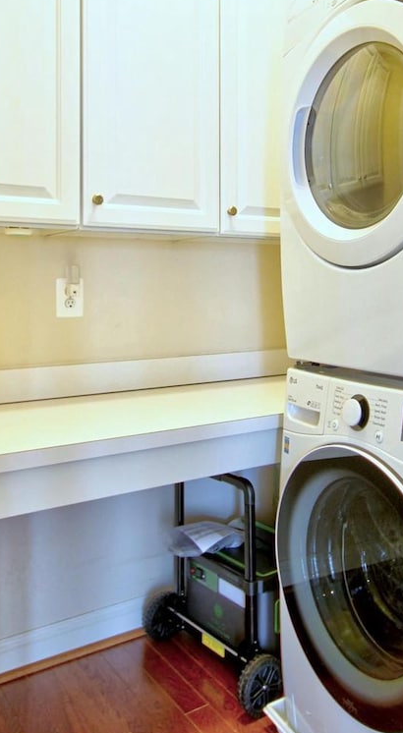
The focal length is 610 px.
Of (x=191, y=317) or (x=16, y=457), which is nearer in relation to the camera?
(x=16, y=457)

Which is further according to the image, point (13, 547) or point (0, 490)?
point (13, 547)

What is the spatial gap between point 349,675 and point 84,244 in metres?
1.35

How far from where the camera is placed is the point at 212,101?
67.6 inches

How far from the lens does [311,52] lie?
52.9 inches

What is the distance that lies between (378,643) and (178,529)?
0.85 metres

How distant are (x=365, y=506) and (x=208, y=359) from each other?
3.15ft

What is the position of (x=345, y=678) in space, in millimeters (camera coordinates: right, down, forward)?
(307, 657, 1331)

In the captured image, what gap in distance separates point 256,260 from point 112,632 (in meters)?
1.34

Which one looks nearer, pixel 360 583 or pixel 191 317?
pixel 360 583

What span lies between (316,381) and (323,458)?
173 mm

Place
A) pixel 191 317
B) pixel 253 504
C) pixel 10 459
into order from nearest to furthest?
pixel 10 459, pixel 253 504, pixel 191 317

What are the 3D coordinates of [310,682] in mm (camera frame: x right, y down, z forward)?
(252, 720, 1447)

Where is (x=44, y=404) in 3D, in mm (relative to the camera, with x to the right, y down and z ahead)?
(-442, 103, 1784)

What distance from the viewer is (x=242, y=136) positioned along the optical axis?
70.1 inches

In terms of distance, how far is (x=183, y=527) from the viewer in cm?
200

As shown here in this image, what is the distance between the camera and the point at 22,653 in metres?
1.93

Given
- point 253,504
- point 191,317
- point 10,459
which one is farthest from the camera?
point 191,317

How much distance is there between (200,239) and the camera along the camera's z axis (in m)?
1.99

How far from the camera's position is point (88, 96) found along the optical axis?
5.01 ft

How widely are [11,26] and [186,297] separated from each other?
3.14ft

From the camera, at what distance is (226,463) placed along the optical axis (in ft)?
5.24

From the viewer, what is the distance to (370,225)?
4.04 feet
